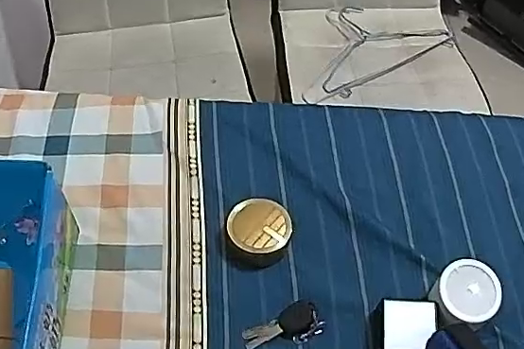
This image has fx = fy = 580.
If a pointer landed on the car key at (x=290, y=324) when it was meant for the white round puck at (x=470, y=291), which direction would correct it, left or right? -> right
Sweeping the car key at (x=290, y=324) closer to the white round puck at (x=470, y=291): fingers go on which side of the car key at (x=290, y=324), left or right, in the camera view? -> left
